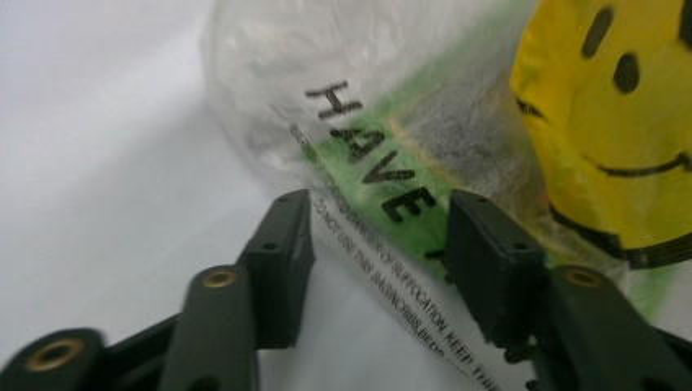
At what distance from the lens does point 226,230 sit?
0.120m

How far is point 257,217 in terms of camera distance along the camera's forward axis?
11.9 centimetres

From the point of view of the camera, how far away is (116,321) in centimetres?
10.2

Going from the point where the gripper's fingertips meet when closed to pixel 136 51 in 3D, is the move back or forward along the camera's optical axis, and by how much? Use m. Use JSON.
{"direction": "forward", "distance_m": 0.043}

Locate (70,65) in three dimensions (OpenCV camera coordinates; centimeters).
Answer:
(-11.6, -5.5, 14.9)

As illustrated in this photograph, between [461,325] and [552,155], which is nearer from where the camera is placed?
[461,325]

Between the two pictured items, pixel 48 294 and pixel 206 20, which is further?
pixel 206 20

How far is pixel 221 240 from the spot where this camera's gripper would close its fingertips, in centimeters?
5.2

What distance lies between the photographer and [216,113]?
0.465 ft

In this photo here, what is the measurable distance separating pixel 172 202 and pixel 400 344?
3.45 inches

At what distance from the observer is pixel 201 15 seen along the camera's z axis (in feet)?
0.560

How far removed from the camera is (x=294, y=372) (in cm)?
10.3

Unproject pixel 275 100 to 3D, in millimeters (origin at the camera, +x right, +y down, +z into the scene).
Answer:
(-26, -35, 128)

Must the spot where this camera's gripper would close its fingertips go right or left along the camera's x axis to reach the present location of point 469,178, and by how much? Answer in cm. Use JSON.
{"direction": "right", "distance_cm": 3.3}

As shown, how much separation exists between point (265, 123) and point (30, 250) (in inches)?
3.23

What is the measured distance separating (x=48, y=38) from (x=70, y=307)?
12.9cm

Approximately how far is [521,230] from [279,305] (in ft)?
0.179

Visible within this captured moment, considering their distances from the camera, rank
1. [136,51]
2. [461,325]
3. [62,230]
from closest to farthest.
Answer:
[461,325] < [62,230] < [136,51]

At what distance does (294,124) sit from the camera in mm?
121

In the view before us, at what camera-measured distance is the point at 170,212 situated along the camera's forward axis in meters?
0.119

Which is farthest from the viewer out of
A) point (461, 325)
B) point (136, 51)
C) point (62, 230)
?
point (136, 51)

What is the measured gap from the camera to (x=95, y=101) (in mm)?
140

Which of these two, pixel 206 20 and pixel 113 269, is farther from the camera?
pixel 206 20

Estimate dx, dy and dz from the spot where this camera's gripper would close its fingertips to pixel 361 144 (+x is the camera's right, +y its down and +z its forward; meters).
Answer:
(-0.004, -0.027, 0.019)

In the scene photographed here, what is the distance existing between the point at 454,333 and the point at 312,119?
0.080 m

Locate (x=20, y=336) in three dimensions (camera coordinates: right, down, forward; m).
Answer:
(-0.090, 0.039, 0.098)
